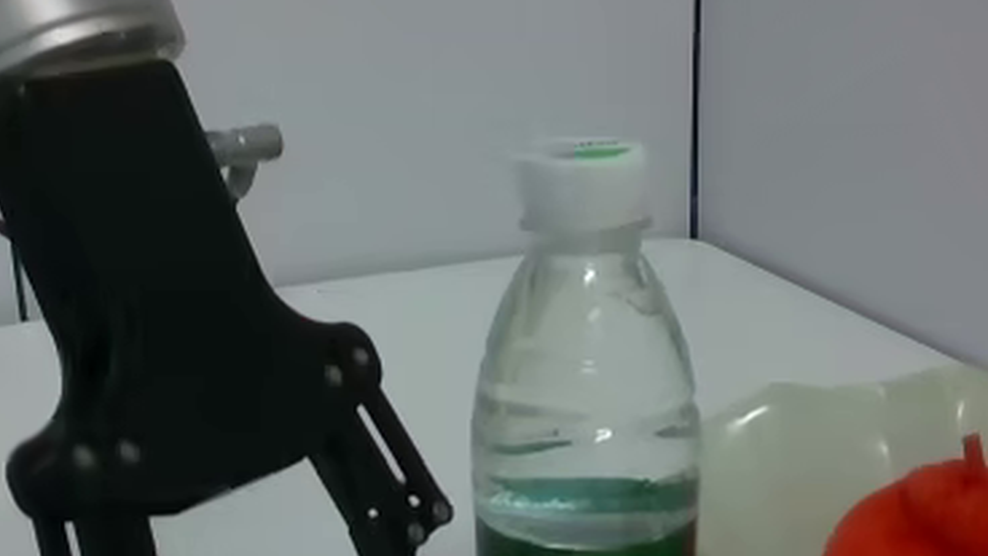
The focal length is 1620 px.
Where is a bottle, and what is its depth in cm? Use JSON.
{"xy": [589, 498], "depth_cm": 40.5}
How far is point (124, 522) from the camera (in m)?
0.331
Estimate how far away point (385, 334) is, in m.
0.825
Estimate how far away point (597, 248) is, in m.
0.400
